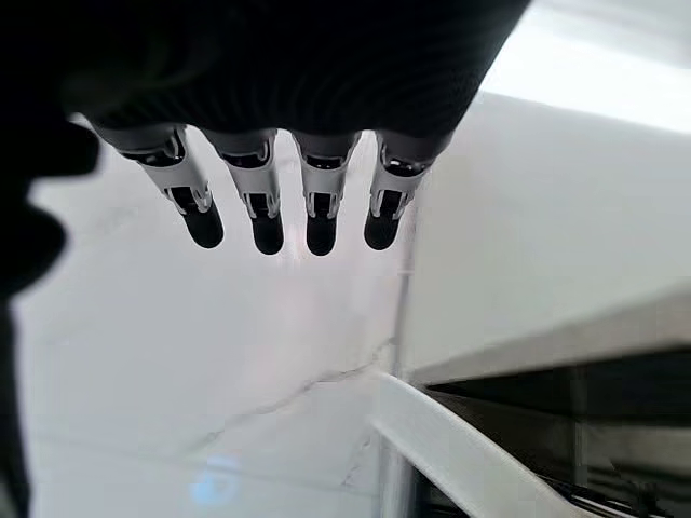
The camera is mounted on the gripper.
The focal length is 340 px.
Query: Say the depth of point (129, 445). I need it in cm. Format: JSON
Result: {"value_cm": 52.8}
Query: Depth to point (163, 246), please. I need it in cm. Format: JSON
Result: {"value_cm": 60.1}
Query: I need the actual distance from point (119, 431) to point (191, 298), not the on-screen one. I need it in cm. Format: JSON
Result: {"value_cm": 22.8}
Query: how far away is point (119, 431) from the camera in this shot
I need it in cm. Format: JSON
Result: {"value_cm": 53.2}
